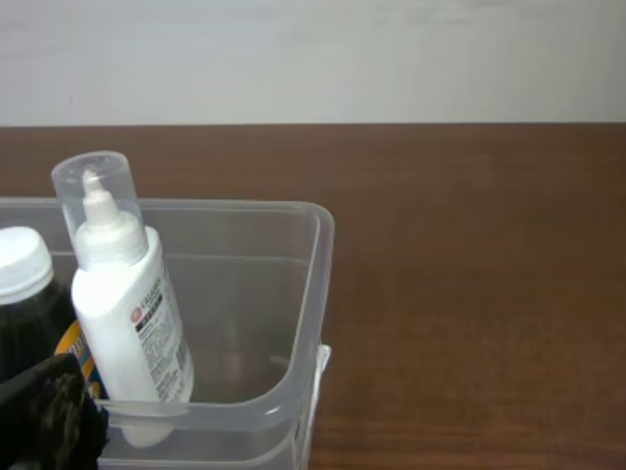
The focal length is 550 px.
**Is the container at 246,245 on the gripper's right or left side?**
Left.

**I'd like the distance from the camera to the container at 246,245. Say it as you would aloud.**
Two hundred ninety-four millimetres.

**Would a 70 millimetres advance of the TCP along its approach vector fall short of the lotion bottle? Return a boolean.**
True

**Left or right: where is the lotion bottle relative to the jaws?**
Left.

